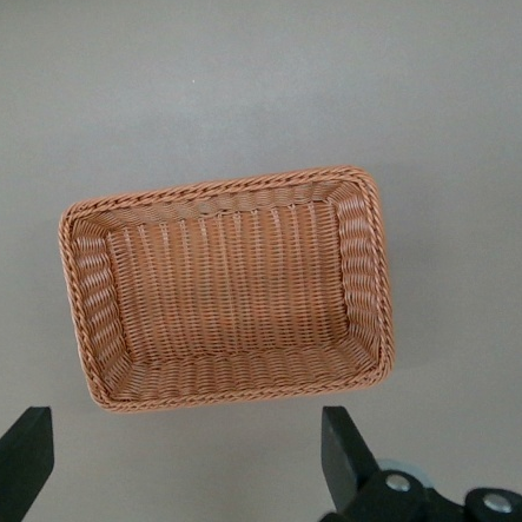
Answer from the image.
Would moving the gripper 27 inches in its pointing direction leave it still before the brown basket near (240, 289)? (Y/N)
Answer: N
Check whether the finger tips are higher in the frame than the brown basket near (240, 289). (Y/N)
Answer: N
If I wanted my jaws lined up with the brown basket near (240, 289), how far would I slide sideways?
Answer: right 1.5 inches
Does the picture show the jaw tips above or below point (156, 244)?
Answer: below
